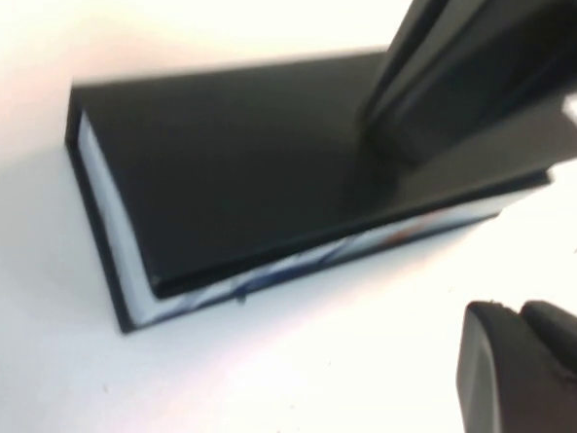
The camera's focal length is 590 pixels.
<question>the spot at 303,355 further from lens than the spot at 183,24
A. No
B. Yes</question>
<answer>A. No</answer>
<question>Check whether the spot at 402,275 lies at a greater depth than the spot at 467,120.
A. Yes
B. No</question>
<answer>A. Yes</answer>
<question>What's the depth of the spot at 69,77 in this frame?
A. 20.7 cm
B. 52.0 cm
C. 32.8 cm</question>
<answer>A. 20.7 cm</answer>
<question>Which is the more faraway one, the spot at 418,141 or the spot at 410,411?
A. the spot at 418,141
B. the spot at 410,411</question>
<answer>B. the spot at 410,411</answer>
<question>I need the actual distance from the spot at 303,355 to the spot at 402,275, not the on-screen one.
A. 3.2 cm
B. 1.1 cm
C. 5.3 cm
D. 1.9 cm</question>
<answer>C. 5.3 cm</answer>
